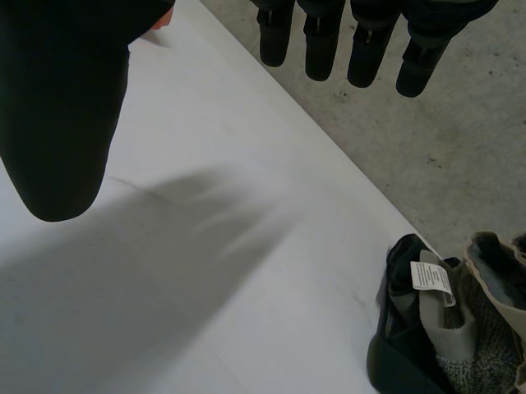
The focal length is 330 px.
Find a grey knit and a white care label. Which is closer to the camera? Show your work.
Grey knit: at (481, 345), depth ≈ 21.6 cm
White care label: at (431, 278), depth ≈ 28.1 cm
Compare the depths: 21.6 < 28.1
Closer to the camera: grey knit
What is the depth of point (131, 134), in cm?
23.9
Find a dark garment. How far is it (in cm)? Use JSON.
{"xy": [394, 361], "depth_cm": 23.4}
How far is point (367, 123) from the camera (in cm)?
62.0
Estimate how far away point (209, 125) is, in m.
0.327
